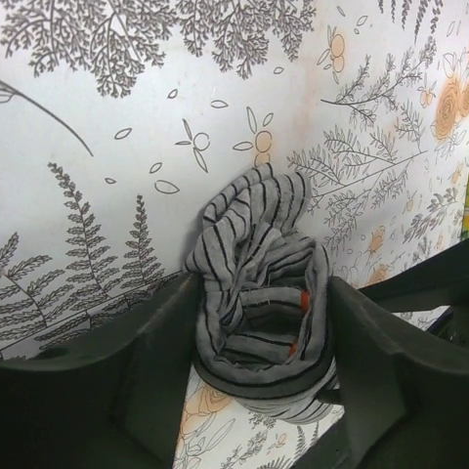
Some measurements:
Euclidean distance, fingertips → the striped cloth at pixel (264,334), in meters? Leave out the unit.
0.019
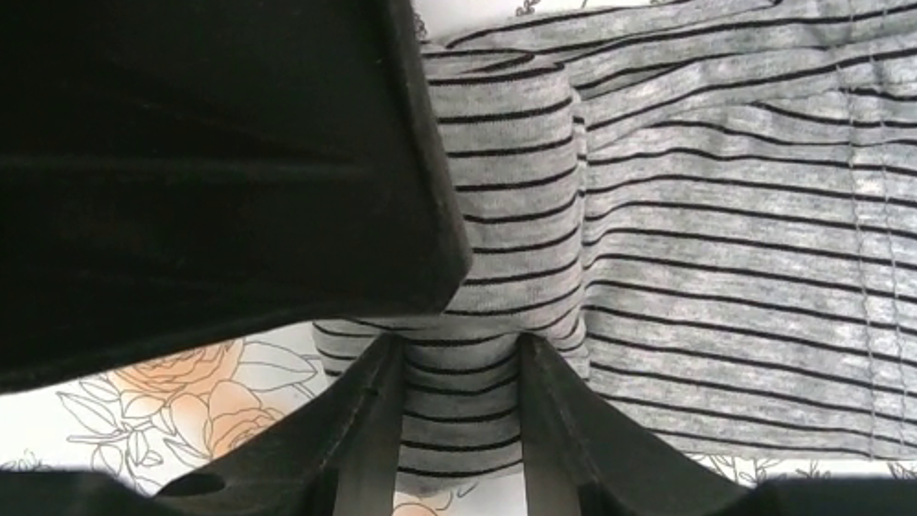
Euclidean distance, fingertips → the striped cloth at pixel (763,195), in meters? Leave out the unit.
0.069
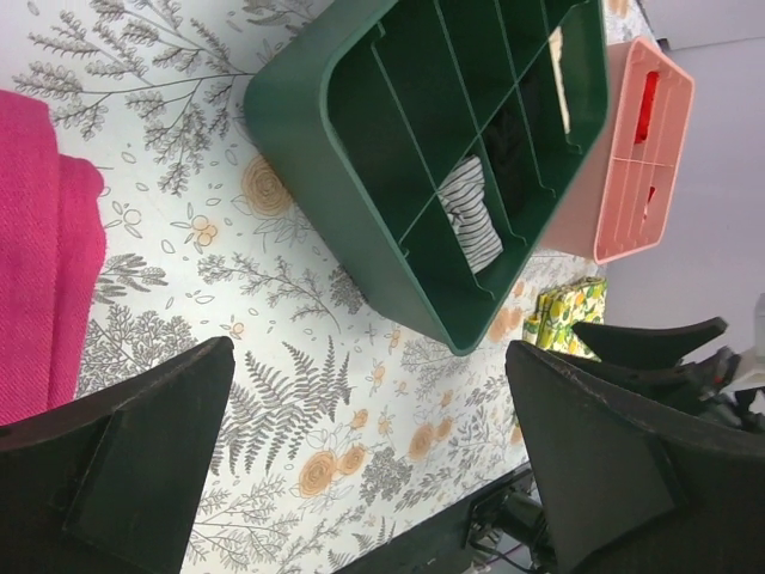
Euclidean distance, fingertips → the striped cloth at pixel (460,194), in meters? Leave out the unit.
0.218
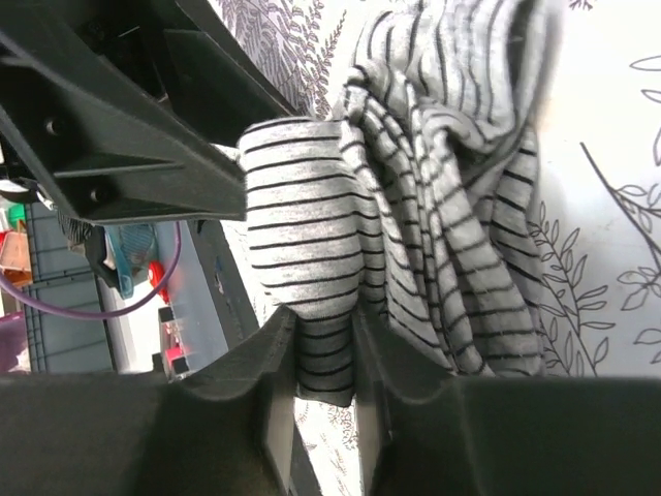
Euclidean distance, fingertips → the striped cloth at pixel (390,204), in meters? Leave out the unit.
0.054
